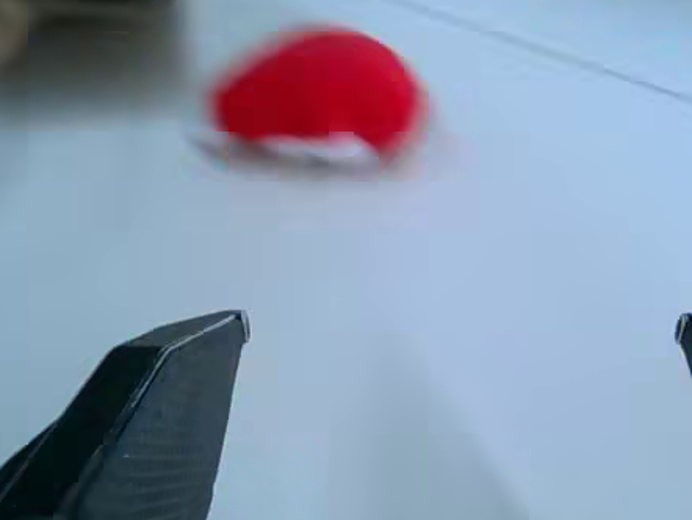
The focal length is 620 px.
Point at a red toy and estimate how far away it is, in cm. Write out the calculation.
Position in the image: (326, 94)
Opposite edges: (222, 81), (420, 105)
Size in pixels = sqrt((420 - 222)**2 + (105 - 81)**2) = 199 px
Actual size ~ 7.0 cm
Distance = focal length * actual size / size in pixels = 620 * 7.0 / 199 = 21.8 cm
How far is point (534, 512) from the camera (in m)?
0.137
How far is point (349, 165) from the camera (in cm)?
23.2
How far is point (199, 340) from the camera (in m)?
0.081
